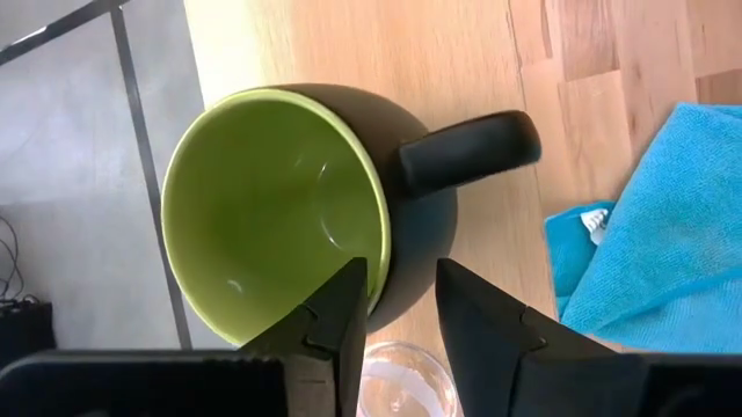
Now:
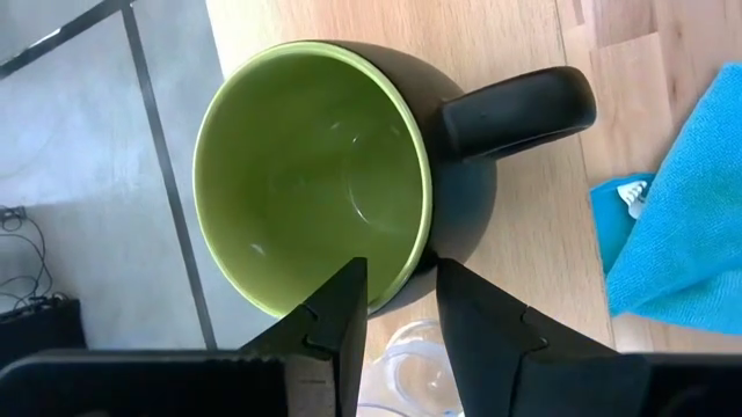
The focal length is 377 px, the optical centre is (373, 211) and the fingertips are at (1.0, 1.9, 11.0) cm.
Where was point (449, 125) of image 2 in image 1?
[405, 165]
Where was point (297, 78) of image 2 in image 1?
[265, 119]
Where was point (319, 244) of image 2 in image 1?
[290, 269]
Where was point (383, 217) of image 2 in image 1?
[352, 243]
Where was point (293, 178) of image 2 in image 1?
[263, 208]
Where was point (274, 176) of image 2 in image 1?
[243, 207]
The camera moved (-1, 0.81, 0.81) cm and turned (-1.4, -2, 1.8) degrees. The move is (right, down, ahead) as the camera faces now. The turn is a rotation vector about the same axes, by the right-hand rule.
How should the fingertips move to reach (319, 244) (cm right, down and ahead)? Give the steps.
Match in image 1: (290, 269)
Lens distortion: small
Without the rotation = (290, 269) rotated by (1.4, 2, -1.8) degrees = (306, 262)
Parallax in y = 262 − 244 = 18 px
Pixels from centre = 262 − 211 = 51 px
Depth = (focal length × move down − pixels from centre × move ahead) ÷ parallax = (377 × 0.81 − 51 × 0.81) ÷ 18 = (305.37 − 41.31) ÷ 18 = 264.06 ÷ 18 = 14.7 cm
Right of the camera = (x − centre x) × depth ÷ focal length = (319 − 373) × 14.7 ÷ 377 = -2.1 cm
Down from the camera = (y − centre y) × depth ÷ focal length = (244 − 211) × 14.7 ÷ 377 = 1.3 cm
Offset = (right, down, depth) − fingertips = (-2.1, 1.3, 14.7) − (1.0, 1.9, 11.0) = (-3.1, -0.6, 3.7) cm
Would the fingertips close on that exact spot? no
